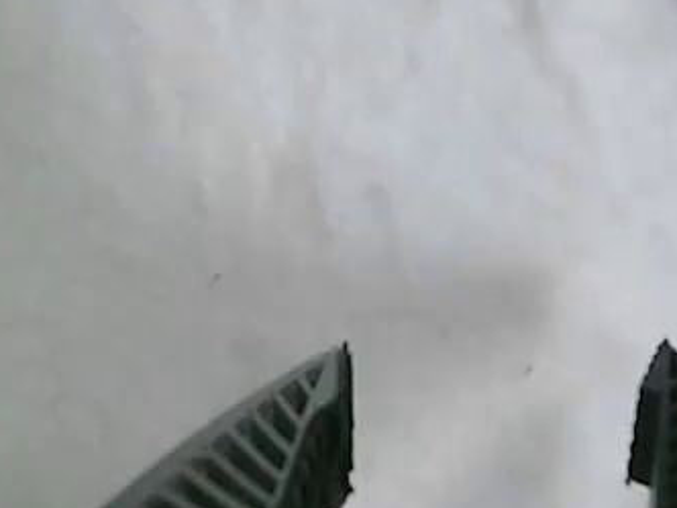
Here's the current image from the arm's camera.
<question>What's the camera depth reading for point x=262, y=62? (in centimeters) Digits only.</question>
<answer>14.4</answer>
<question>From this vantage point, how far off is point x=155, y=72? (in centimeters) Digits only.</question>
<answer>14.9</answer>
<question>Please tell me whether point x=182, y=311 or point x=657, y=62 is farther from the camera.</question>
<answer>point x=182, y=311</answer>
